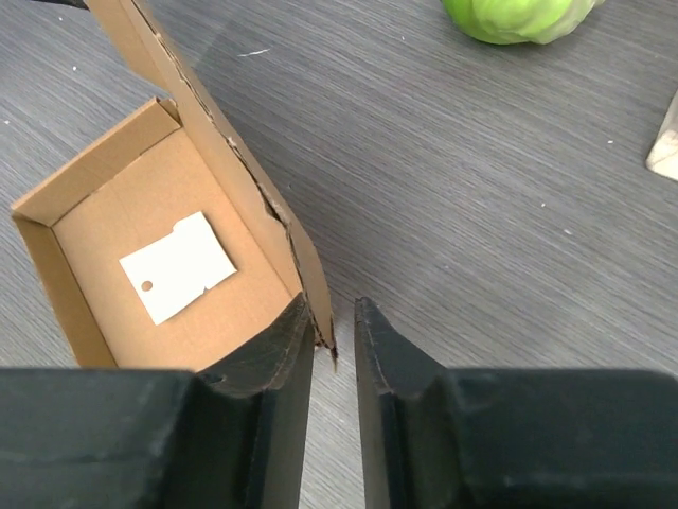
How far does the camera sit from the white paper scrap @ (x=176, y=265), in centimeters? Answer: 28.5 centimeters
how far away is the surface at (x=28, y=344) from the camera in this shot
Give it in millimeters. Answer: 299 millimeters
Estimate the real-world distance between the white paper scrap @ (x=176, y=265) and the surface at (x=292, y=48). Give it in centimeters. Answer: 18.1 centimeters
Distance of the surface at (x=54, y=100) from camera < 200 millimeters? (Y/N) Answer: N
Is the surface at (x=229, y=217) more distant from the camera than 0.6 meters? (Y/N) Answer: N
